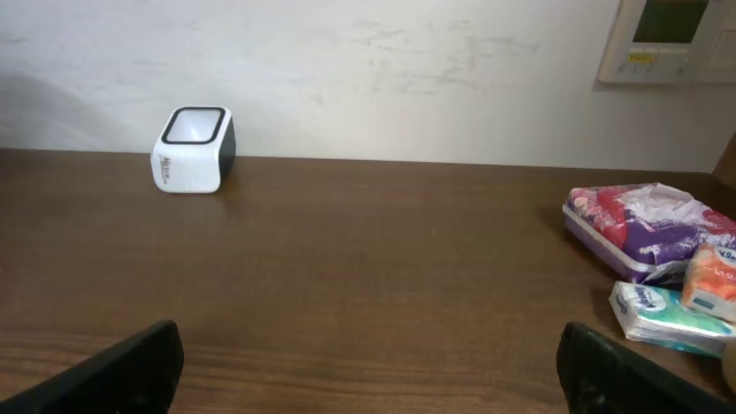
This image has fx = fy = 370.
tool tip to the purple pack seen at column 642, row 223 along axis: 9.7 inches
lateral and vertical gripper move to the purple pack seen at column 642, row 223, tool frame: right 10.4 inches and down 3.6 inches
